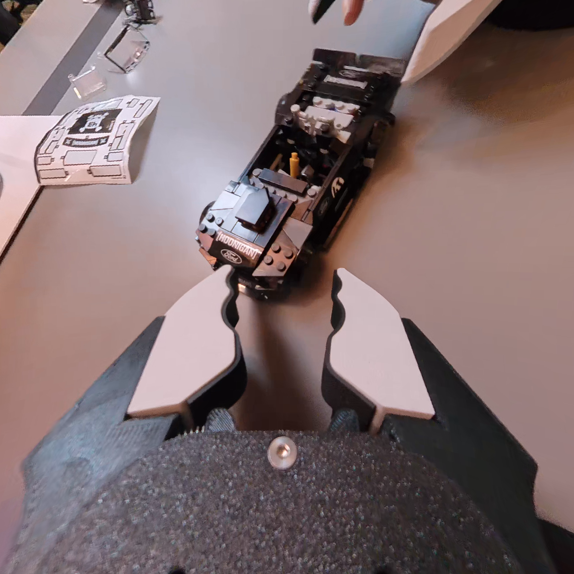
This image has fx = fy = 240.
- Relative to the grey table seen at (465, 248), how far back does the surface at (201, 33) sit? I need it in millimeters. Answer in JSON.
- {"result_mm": 117}
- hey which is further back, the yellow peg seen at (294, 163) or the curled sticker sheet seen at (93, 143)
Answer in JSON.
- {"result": "curled sticker sheet"}
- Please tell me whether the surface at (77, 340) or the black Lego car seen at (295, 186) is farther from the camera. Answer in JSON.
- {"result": "surface at (77, 340)"}
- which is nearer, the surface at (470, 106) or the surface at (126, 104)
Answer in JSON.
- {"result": "surface at (470, 106)"}
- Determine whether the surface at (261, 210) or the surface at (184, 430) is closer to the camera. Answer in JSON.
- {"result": "surface at (184, 430)"}
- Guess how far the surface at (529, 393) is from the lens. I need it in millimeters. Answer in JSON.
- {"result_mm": 113}
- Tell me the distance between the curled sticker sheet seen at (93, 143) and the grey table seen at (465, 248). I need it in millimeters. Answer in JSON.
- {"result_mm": 312}
